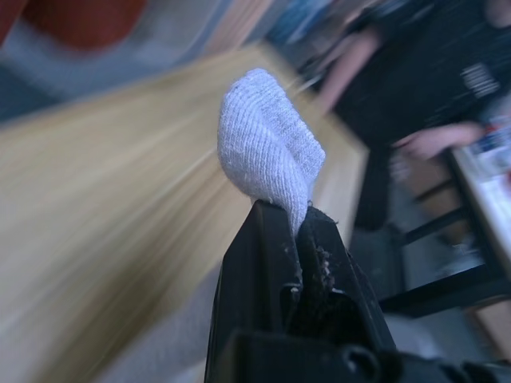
Give your best guess for how wide the light grey sock at column 270, row 155 is. -> 1.5 inches.
